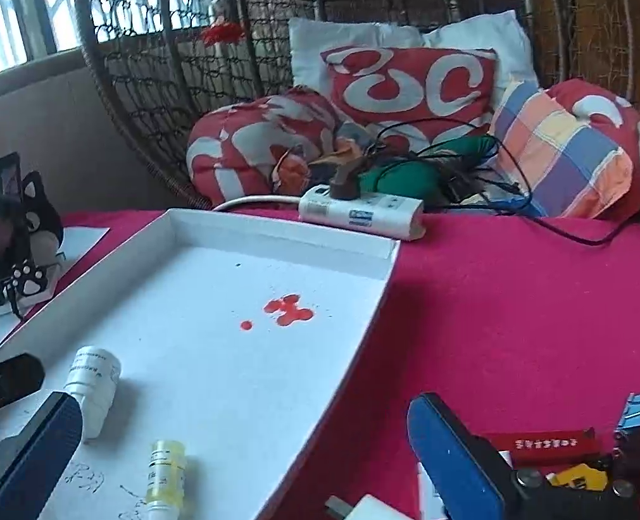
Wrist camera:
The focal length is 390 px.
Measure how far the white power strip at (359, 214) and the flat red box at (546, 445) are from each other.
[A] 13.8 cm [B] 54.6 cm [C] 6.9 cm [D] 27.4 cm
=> D
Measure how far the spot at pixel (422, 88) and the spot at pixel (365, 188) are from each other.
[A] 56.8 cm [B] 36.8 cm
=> B
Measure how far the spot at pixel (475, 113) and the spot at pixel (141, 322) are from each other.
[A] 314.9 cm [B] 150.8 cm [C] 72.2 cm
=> C
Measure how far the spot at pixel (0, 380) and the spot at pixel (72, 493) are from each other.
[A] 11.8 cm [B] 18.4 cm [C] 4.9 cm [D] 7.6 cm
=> A
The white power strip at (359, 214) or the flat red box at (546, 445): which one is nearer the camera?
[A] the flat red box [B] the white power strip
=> A
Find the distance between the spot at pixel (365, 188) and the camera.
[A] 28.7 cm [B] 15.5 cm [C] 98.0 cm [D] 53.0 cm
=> D
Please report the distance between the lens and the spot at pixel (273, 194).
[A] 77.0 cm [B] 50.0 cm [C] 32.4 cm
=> B
